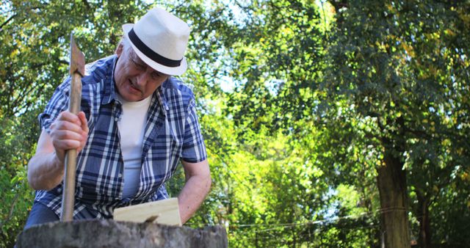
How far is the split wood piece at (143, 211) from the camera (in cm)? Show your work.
Edges: (113, 212), (179, 212)
Actual span ≈ 24.9 cm
Span in pixels = 179 − 113 = 66 px
Focal length ≈ 680 px
Depth = focal length × actual span ÷ span in pixels = 680 × 24.9 ÷ 66 = 256.5 cm
